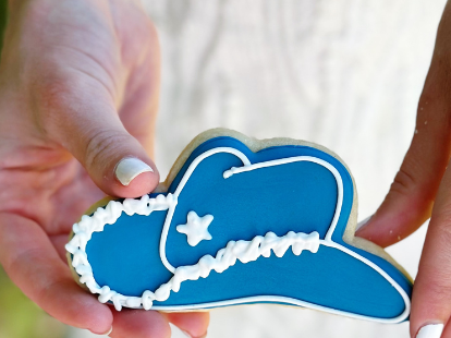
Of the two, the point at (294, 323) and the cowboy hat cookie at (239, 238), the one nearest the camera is the cowboy hat cookie at (239, 238).
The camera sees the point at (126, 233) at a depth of 44.1 cm.
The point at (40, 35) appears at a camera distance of 45.5 cm.
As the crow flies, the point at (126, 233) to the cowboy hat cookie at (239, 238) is 3.7 cm.
